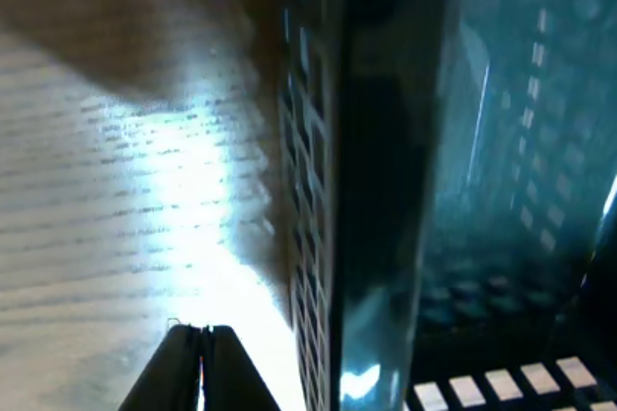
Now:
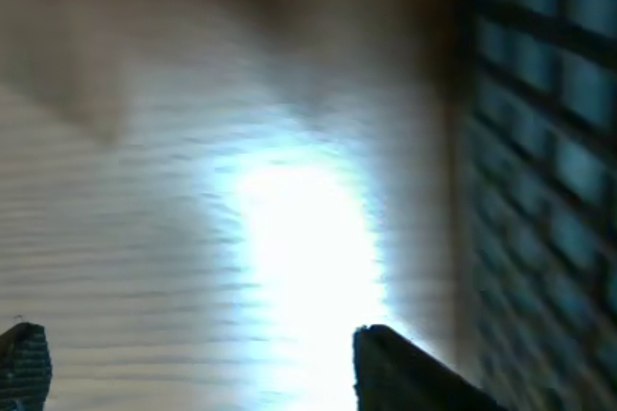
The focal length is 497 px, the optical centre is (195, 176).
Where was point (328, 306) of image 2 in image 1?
[226, 230]
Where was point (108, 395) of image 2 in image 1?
[9, 342]
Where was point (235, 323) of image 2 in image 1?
[133, 255]
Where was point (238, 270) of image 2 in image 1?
[129, 198]
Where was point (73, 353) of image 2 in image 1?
out of view
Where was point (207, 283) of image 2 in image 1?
[99, 215]
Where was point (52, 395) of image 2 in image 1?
out of view
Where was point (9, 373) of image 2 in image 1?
on the gripper
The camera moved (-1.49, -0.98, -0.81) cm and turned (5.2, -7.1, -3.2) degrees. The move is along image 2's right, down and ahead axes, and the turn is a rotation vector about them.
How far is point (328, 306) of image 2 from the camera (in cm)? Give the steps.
Match in image 1: (226, 230)
Lens distortion: small
Corrected for the turn = (226, 230) rotated by (-5.2, 7.1, 3.2) degrees = (285, 281)
Shift in x = 285 - 328 = -43 px
Pixels from centre = 285 - 195 = 90 px
Depth = (focal length · move right - pixels from centre · move ahead) / shift = (497 · (-1.49) - 90 · (-0.81)) / (-43) = (-740.53 - (-72.9)) / (-43) = -667.63 / (-43) = 15.5 cm
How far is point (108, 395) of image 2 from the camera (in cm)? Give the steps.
Match in image 1: (9, 342)
Lens distortion: small
Corrected for the turn = (9, 342) rotated by (-5.2, 7.1, 3.2) degrees = (61, 377)
Shift in x = 61 - 108 = -47 px
Pixels from centre = 61 - 195 = -134 px
Depth = (focal length · move right - pixels from centre · move ahead) / shift = (497 · (-1.49) - (-134) · (-0.81)) / (-47) = (-740.53 - 108.54) / (-47) = -849.07 / (-47) = 18.1 cm
